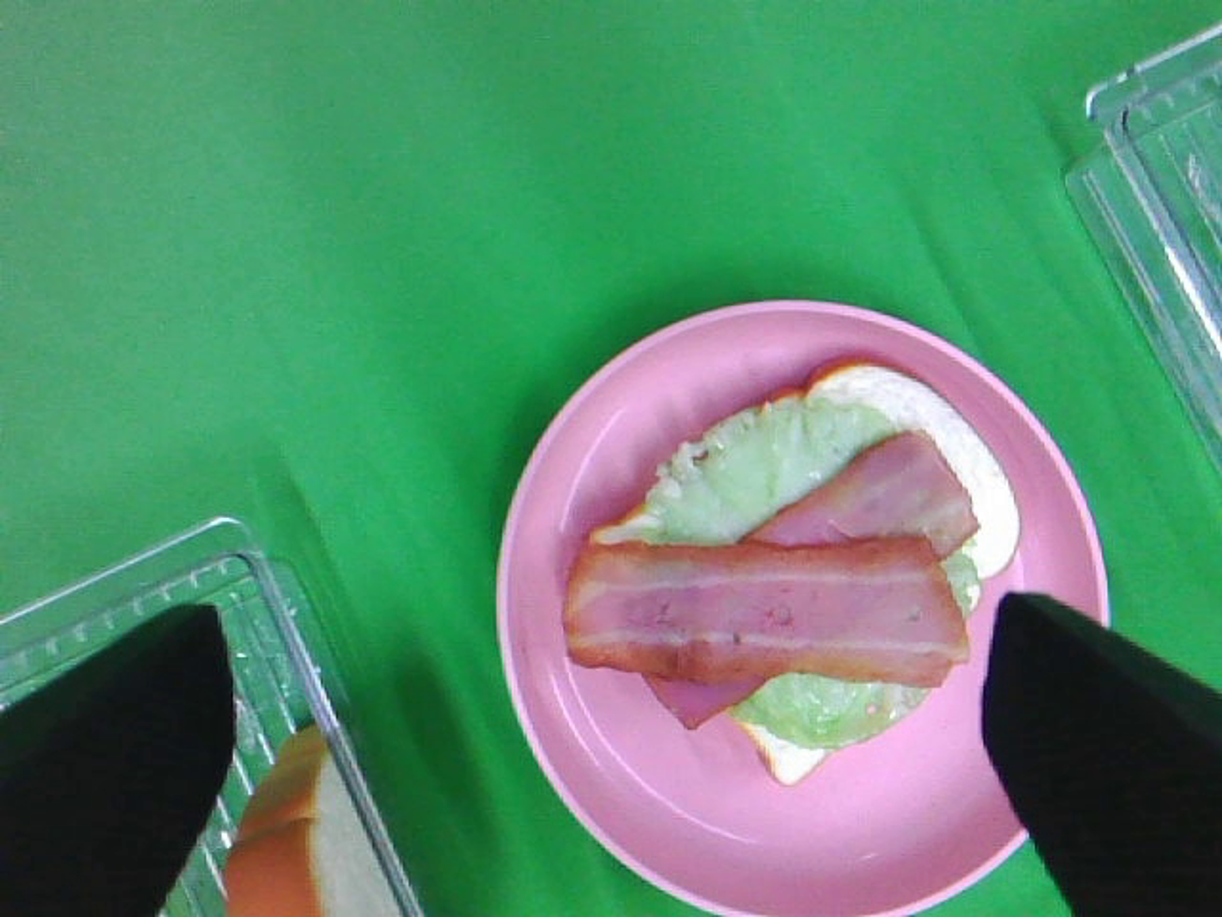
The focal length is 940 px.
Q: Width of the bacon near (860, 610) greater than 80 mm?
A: No
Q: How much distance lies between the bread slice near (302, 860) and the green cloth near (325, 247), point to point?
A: Taking depth into account, the bread slice near (302, 860) and the green cloth near (325, 247) are 216 mm apart.
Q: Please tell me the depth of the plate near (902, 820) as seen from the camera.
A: The plate near (902, 820) sits 334 mm from the camera.
